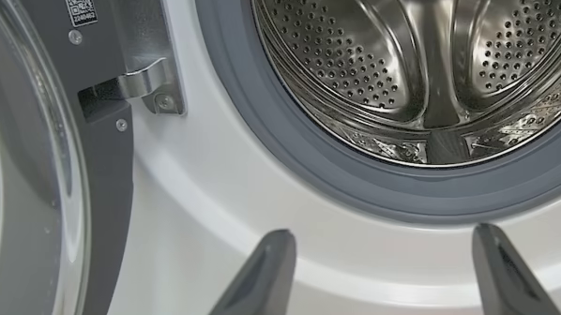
Tell me the distance from the camera to the surface at (282, 160).
The surface at (282, 160) is at a depth of 32.2 cm.

How far does the surface at (549, 205) lie from the point of view of this shot?
In this image, the depth of the surface at (549, 205) is roughly 31.0 cm.

How far from the camera would you say the surface at (152, 128) is?
The camera is separated from the surface at (152, 128) by 32.4 cm.

Please give distance of the surface at (46, 291) from the surface at (549, 205).
Going straight from the surface at (46, 291) to the surface at (549, 205) covers 30.9 cm.

What's the distance between the surface at (253, 124) and the surface at (246, 176)?
The 3D distance between the surface at (253, 124) and the surface at (246, 176) comes to 4.5 cm.

I need the actual distance from the surface at (152, 128) to the surface at (282, 160), not the on-screen one.
The estimated distance from the surface at (282, 160) to the surface at (152, 128) is 8.5 cm.

Camera-wise, the surface at (534, 215) or the surface at (46, 291), which is closer?
In the comparison between the surface at (534, 215) and the surface at (46, 291), the closer to the camera is the surface at (46, 291).

Give me the range from the camera to the surface at (246, 176).
Along the camera's viewing axis, the surface at (246, 176) is 33.7 cm out.

